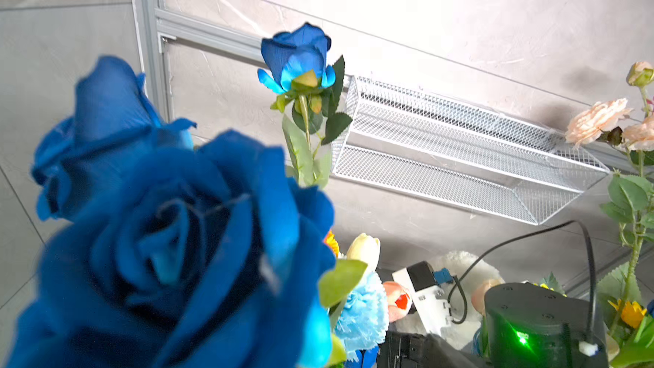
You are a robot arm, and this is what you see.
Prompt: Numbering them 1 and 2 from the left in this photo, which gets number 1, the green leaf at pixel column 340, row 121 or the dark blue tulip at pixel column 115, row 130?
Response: the dark blue tulip

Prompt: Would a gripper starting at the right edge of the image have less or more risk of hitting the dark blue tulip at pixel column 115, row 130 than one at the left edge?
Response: less

